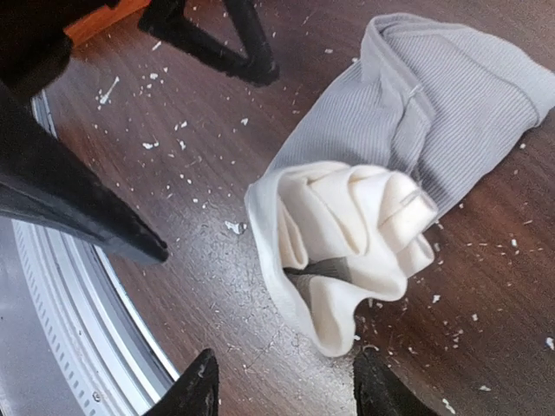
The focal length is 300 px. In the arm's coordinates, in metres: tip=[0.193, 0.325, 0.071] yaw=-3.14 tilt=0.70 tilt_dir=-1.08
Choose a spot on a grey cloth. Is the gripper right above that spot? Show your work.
Grey cloth: pixel (438, 99)
Going straight down, the gripper lands at: (325, 330)
Gap right in the picture ≈ 0.070 m
Gap up in the picture ≈ 0.116 m
Picture right, in the arm's axes = (cos(yaw), sin(yaw)) = (cos(-3.14), sin(-3.14)) = (-1.000, -0.002)
Picture up, in the arm's axes = (-sin(yaw), cos(yaw)) = (0.002, -1.000)
Move = gap right × picture right + gap up × picture up = 0.070 × (-1.000, -0.002) + 0.116 × (0.002, -1.000) = (-0.070, -0.116) m
Target = tip + move = (0.193, 0.325) + (-0.070, -0.116) = (0.123, 0.209) m
Length of the move = √((-0.070)² + (-0.116)²) = 0.135 m
Lined up (within 0.02 m)? 0.135 ≥ 0.02, so no
